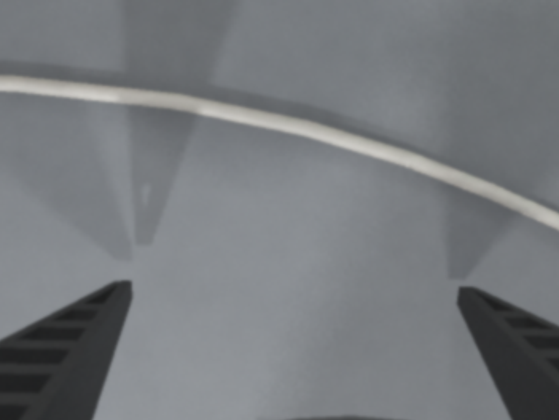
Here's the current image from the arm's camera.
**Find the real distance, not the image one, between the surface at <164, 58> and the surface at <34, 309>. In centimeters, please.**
8 centimeters

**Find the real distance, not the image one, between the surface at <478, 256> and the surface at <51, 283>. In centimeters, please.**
12 centimeters

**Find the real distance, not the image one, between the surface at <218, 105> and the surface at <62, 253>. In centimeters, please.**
6 centimeters

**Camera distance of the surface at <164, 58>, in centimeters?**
14 centimeters

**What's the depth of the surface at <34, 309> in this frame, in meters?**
0.17 meters

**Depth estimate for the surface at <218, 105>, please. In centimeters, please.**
14 centimeters

